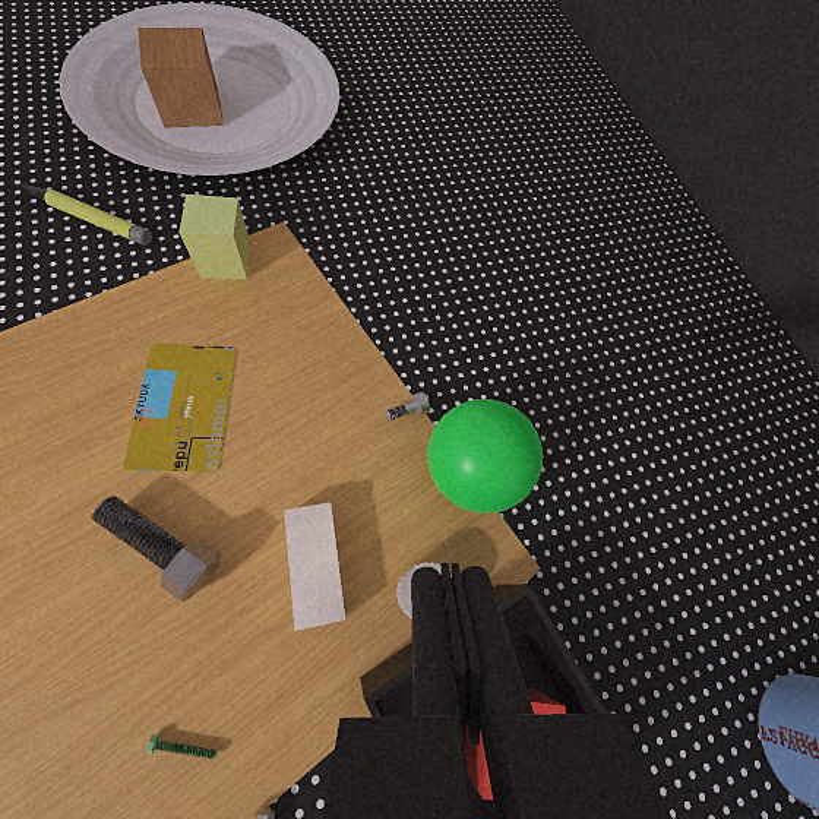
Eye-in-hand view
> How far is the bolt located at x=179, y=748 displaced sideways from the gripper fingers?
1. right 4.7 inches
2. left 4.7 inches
2. left 4.7 inches
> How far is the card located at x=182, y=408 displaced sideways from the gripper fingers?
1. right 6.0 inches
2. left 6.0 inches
2. left 6.0 inches
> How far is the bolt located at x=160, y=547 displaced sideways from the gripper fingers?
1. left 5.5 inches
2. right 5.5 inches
1. left 5.5 inches
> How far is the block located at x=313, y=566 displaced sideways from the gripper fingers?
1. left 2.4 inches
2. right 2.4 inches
1. left 2.4 inches
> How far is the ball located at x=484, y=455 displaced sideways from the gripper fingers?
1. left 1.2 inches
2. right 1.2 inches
2. right 1.2 inches
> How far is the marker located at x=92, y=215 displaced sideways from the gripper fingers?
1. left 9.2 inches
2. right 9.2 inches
1. left 9.2 inches
